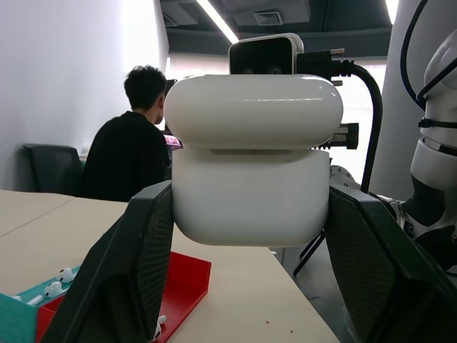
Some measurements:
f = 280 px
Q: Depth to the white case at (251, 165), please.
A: ~8.6 centimetres
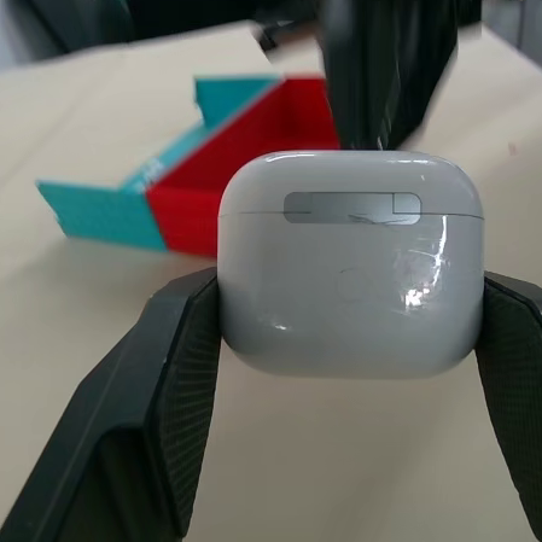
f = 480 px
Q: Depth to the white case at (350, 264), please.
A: ~8.7 centimetres
